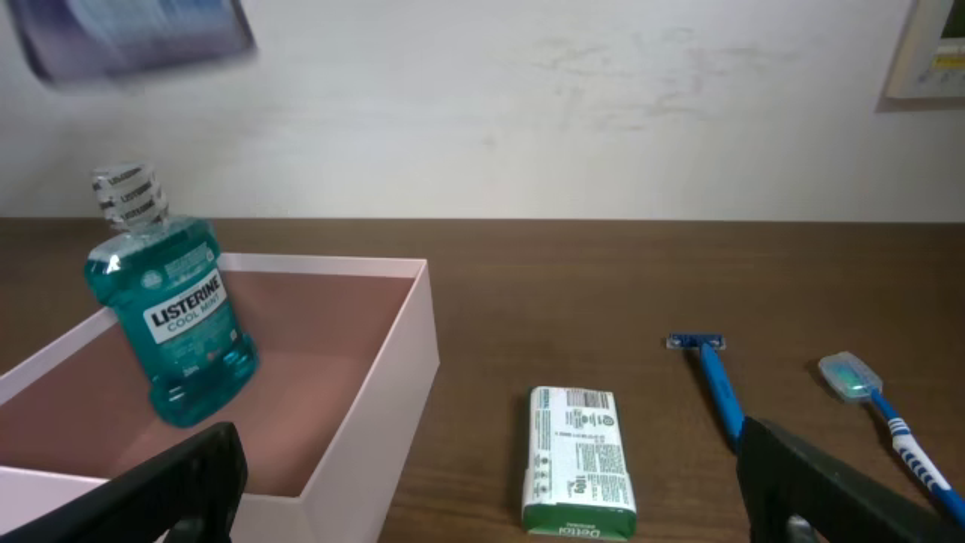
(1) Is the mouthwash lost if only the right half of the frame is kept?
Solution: yes
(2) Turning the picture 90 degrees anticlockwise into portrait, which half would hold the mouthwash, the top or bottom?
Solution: bottom
